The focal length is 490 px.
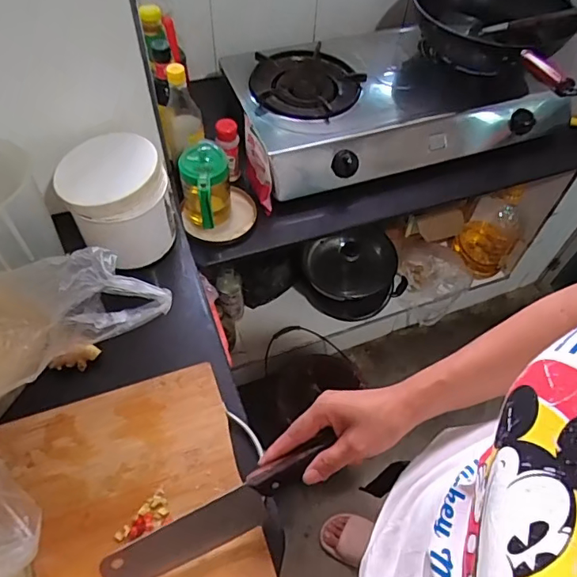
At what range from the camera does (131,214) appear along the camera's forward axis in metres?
0.594

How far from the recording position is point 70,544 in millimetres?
474

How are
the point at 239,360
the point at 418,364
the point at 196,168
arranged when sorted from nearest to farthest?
the point at 196,168 → the point at 239,360 → the point at 418,364

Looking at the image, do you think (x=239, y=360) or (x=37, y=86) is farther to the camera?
(x=239, y=360)

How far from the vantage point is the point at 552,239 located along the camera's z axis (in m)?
1.468

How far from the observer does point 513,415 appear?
263 millimetres

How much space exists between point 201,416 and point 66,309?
185 millimetres

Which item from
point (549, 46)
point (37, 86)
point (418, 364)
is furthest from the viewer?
point (418, 364)

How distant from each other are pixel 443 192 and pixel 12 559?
3.025 feet

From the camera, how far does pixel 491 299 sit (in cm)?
171.2

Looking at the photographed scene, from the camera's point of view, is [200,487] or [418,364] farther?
[418,364]

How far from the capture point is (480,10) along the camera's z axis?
1.233 metres

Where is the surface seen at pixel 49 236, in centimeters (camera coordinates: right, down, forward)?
(-32.1, -7.1, 67.4)

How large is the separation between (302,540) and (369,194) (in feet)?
2.789

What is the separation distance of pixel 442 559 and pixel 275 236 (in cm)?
69.2

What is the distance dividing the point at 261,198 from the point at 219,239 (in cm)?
11.9

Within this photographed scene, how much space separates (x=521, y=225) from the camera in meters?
1.400

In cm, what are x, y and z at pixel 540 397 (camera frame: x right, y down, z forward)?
(13.0, 5.6, 25.2)

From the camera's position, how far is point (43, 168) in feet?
1.967

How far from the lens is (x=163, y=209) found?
0.651 metres

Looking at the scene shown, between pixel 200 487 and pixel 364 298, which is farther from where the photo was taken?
pixel 364 298

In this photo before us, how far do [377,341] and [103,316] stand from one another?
47.38 inches

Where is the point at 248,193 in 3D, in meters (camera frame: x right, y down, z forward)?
(-0.079, -0.192, 0.995)
